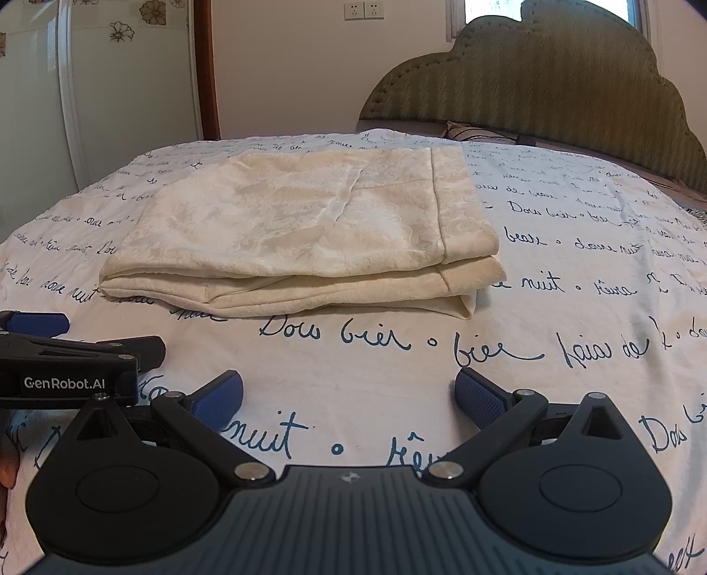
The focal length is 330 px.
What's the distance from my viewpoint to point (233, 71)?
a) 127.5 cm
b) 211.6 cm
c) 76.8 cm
a) 127.5 cm
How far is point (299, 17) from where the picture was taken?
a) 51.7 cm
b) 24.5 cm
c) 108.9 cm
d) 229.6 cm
c) 108.9 cm
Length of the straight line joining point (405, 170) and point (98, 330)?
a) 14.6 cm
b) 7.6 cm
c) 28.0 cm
c) 28.0 cm
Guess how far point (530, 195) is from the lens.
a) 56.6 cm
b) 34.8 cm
b) 34.8 cm
